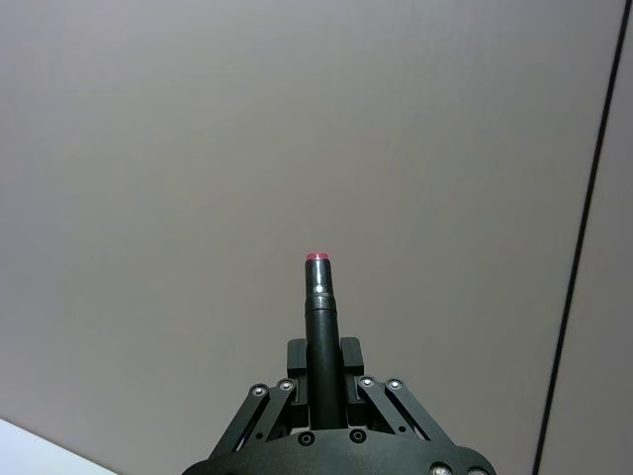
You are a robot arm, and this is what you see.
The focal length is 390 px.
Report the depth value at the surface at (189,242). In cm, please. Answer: 39 centimetres.
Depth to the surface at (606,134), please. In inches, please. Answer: 11 inches.
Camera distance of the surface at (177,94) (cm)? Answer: 39 centimetres.
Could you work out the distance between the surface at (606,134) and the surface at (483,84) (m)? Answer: 0.09 metres.
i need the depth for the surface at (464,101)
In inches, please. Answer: 12 inches.
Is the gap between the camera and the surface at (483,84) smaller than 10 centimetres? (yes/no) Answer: No.
